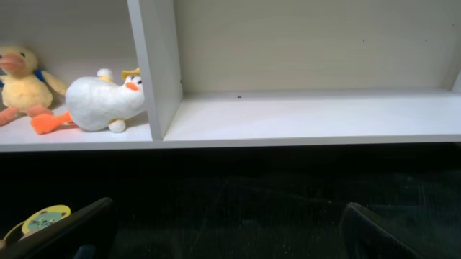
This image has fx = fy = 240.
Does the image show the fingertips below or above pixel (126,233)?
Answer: Above
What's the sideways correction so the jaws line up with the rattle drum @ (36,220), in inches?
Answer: 9.9 left
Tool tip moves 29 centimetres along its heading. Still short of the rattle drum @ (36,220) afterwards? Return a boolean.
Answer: False
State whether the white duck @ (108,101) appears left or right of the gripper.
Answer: left
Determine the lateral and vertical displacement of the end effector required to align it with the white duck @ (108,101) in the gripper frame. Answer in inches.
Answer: 6.7 left and 1.6 down
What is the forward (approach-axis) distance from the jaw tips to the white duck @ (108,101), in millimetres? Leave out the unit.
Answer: 225
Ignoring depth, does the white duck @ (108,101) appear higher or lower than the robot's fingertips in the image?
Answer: Higher
